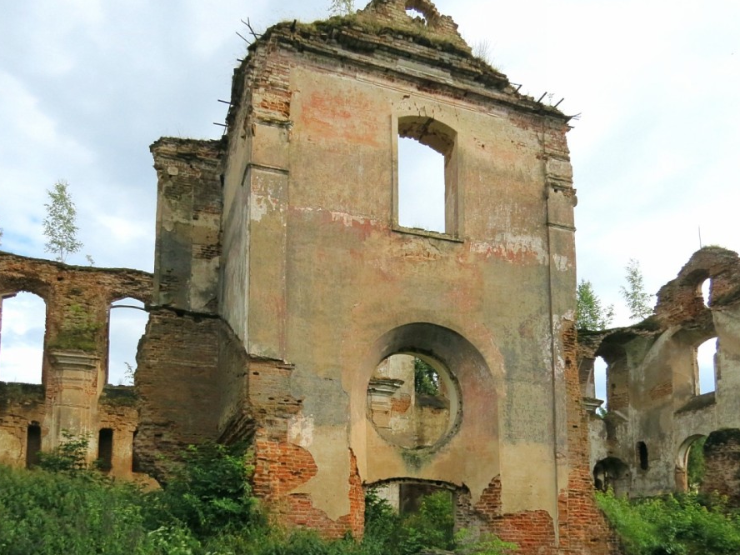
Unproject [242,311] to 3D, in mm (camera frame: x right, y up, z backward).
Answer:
(-1569, -417, -10902)

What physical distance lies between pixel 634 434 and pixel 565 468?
27.2ft

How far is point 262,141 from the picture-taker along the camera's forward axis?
11.2m

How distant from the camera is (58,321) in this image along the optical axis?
18243 millimetres

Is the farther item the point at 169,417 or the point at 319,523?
the point at 169,417

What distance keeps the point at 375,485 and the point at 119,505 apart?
10.4 ft

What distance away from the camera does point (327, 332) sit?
1094cm

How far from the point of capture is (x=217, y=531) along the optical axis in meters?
9.70

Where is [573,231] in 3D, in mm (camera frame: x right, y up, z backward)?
(2975, 676, -12988)

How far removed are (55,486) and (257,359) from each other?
2.91 meters

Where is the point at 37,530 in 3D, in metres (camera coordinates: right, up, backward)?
(-3.14, -2.39, -8.30)

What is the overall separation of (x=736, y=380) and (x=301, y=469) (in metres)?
10.4

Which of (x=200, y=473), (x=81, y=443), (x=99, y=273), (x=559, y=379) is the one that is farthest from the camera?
(x=99, y=273)

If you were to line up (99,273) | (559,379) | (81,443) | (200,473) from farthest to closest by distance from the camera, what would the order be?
(99,273) > (81,443) > (559,379) > (200,473)

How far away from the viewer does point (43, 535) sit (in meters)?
8.14

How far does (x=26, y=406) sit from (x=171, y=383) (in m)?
6.71

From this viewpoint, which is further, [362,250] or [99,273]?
[99,273]

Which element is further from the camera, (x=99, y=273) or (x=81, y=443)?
(x=99, y=273)

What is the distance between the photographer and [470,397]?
11926 millimetres

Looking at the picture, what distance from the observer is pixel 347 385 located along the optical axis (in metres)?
10.9

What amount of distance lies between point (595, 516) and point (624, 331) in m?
8.33

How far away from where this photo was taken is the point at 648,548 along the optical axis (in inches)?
482

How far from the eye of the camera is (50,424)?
17813 millimetres
